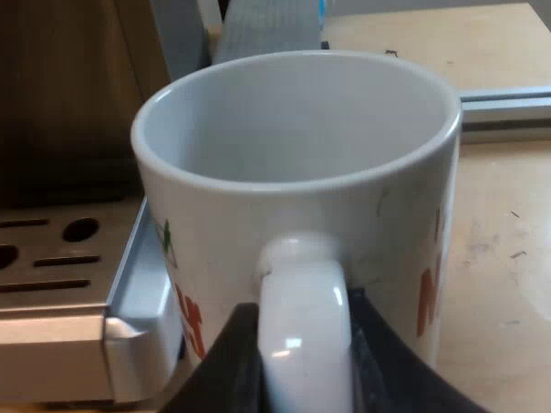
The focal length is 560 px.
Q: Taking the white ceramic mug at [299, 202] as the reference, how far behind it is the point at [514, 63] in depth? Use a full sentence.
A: Seen from the camera, the point at [514, 63] lies further off than the white ceramic mug at [299, 202] by about 15.8 in.
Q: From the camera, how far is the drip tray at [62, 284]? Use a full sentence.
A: The z-distance from the camera to the drip tray at [62, 284] is 10.6 in.
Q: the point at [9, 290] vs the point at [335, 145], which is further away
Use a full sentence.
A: Of the point at [9, 290] and the point at [335, 145], the one sitting further away is the point at [9, 290].
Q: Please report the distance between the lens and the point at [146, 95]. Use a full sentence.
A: In this image, the depth of the point at [146, 95] is roughly 12.3 in.
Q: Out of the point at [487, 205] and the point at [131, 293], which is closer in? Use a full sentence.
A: Of the point at [487, 205] and the point at [131, 293], the one in front from the camera's view is the point at [131, 293].
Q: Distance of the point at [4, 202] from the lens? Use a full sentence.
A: In camera coordinates, the point at [4, 202] has a depth of 12.8 in.
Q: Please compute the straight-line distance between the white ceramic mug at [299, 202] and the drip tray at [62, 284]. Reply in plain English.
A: Straight-line distance, the white ceramic mug at [299, 202] to the drip tray at [62, 284]: 7.7 in.
